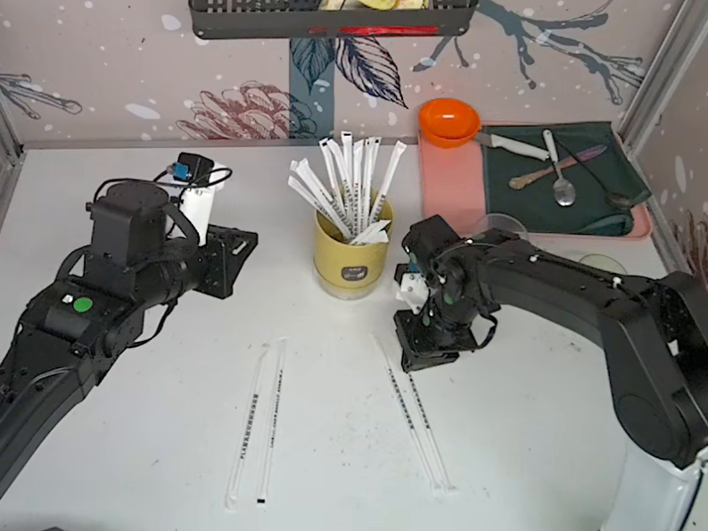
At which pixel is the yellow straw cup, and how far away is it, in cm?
(346, 270), 93.8 cm
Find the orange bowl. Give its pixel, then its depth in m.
(443, 122), 1.194 m
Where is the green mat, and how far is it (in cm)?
(589, 183), 115.4 cm
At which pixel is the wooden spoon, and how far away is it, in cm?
(516, 184), 115.0 cm
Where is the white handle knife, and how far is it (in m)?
(496, 139), 1.212 m
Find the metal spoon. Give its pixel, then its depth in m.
(564, 193), 1.146 m
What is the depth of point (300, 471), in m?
0.851
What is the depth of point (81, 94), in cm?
119.9
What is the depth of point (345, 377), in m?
0.928
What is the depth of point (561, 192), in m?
1.149
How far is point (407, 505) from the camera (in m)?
0.836
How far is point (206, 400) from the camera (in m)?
0.914
